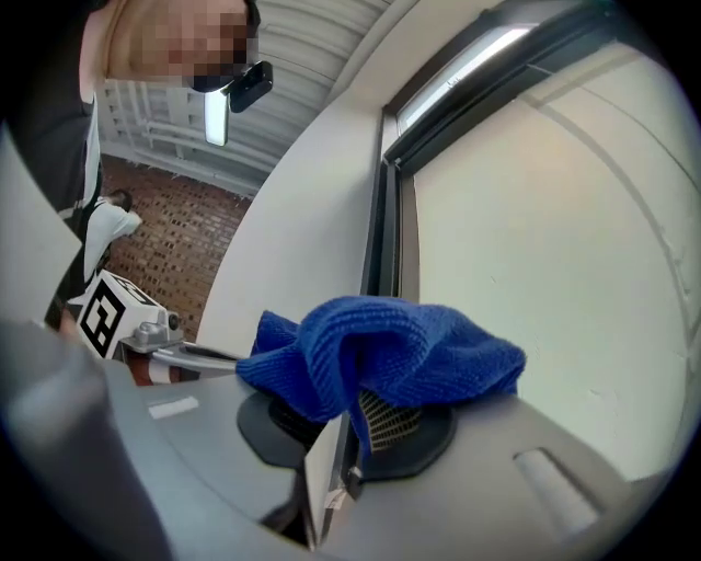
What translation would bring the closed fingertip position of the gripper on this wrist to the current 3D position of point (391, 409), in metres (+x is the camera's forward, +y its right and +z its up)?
(-0.037, 0.028, -0.015)

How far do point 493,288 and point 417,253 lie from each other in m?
0.184

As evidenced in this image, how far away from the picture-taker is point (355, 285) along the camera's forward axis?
373 millimetres

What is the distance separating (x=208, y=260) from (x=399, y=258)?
171.9 cm

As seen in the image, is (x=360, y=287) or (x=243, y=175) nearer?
(x=360, y=287)

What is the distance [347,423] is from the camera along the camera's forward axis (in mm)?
247

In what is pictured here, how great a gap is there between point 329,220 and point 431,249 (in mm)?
244

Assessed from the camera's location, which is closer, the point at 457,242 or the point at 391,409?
the point at 391,409

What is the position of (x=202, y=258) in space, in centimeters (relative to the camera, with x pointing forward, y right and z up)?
(123.4, -139.7, 17.3)

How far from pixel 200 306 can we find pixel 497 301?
1.820 metres

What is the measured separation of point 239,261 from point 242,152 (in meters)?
1.754

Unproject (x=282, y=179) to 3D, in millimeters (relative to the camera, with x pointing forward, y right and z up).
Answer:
(337, -161, 228)

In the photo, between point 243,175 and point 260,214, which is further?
point 243,175

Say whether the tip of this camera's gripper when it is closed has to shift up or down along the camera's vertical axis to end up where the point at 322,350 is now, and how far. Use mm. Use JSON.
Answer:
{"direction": "up", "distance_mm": 24}

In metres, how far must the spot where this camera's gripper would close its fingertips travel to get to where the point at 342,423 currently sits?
0.283

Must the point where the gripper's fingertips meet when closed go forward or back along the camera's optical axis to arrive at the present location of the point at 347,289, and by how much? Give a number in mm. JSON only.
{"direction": "forward", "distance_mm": 254}

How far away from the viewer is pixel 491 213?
9.18 inches

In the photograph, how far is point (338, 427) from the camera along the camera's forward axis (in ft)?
0.861

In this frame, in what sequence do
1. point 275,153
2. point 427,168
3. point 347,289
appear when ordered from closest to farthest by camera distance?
point 347,289 → point 427,168 → point 275,153

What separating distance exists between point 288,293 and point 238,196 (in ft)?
6.315

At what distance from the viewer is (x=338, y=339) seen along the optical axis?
0.201 ft

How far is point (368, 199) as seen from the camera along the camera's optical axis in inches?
18.72

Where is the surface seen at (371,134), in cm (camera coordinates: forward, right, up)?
(63.6, 9.9, 67.5)

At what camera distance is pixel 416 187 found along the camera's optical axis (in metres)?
0.446

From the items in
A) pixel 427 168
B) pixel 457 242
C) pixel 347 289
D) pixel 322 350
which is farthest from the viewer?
pixel 427 168

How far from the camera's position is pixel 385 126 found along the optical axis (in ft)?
2.169

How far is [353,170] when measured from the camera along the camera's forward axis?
481 millimetres
